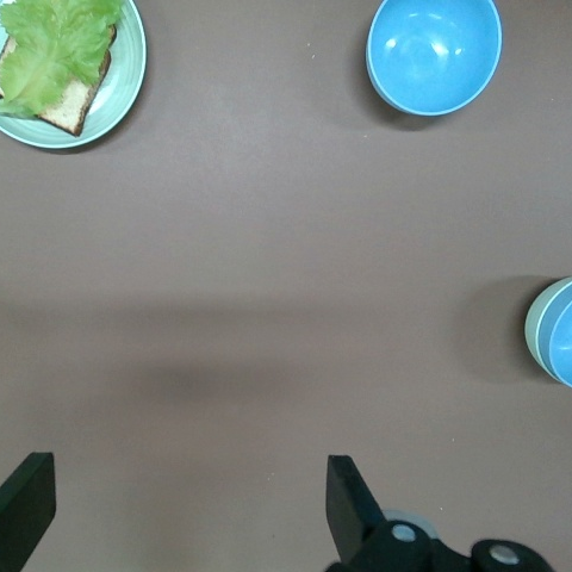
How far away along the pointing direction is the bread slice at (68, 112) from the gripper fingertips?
34.7 centimeters
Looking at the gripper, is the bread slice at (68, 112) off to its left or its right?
Left
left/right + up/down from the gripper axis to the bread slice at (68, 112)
Left: 15.4 centimeters and up: 22.3 centimeters
